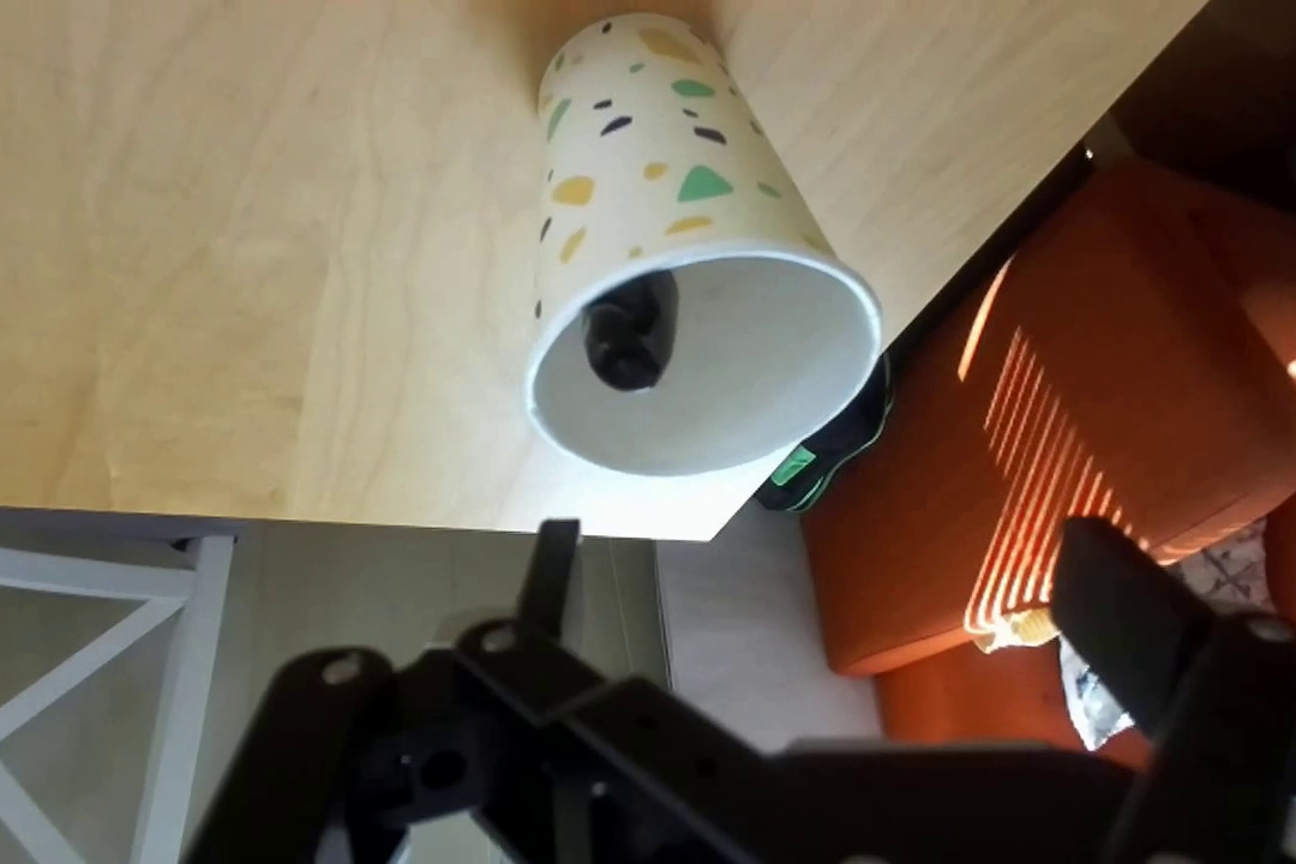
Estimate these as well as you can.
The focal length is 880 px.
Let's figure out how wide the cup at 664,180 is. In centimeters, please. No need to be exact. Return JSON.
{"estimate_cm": 7}
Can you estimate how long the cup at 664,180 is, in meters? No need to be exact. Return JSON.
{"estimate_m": 0.11}
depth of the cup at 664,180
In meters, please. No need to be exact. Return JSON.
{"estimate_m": 0.20}
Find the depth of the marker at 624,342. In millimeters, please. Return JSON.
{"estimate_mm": 171}
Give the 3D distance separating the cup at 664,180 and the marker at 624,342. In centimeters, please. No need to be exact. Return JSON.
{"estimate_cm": 5}
